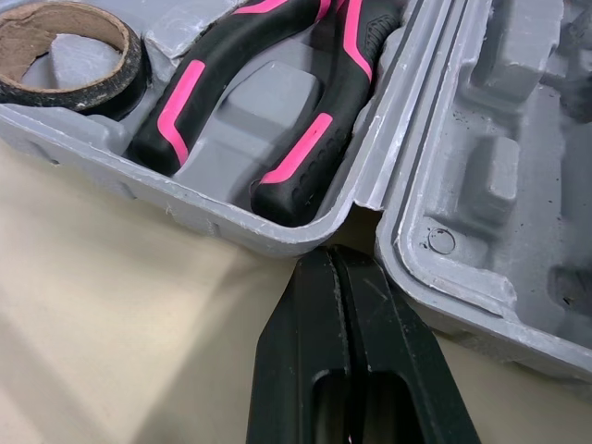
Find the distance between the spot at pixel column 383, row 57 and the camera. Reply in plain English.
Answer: It's roughly 10.2 cm from the lens.
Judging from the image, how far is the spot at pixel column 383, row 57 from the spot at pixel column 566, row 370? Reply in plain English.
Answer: Just about 8.7 cm.
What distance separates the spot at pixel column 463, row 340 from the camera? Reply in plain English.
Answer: Looks like 8.1 cm.
